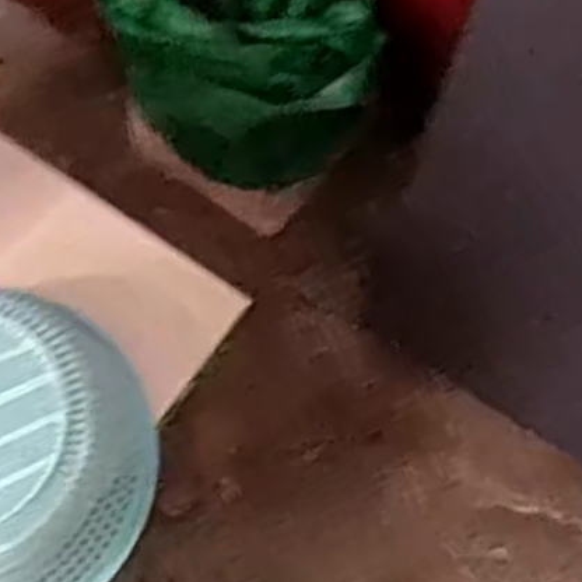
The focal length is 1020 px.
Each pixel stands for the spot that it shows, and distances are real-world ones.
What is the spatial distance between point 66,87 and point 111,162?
133 millimetres

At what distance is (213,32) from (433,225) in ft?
1.363

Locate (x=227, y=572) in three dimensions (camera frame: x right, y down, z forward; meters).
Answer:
(-0.082, 0.358, 1.303)

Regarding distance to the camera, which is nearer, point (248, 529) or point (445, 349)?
point (248, 529)

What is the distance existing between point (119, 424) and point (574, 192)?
2.553 feet

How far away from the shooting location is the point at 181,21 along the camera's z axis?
3.919 ft

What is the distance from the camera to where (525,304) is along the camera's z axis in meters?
1.402

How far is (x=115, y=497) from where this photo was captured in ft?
2.403

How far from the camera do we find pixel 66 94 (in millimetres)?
1443

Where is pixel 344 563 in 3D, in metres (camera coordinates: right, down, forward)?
(0.068, 0.349, 1.328)

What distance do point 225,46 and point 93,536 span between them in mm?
667

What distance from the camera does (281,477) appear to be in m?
1.359

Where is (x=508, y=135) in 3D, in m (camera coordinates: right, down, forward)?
(0.274, -0.198, 1.323)

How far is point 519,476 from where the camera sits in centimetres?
136.7

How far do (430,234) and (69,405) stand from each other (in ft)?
2.663

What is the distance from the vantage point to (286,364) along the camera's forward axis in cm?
139.7

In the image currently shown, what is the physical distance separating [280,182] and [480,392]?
0.407 m

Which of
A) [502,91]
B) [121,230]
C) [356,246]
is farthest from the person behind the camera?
[356,246]

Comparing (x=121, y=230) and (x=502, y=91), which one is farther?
(x=502, y=91)

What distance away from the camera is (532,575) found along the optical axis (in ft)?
4.361

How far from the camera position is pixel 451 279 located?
56.25 inches

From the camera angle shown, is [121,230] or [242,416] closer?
[121,230]

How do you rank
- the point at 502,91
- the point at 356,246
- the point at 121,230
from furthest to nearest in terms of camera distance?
the point at 356,246, the point at 502,91, the point at 121,230
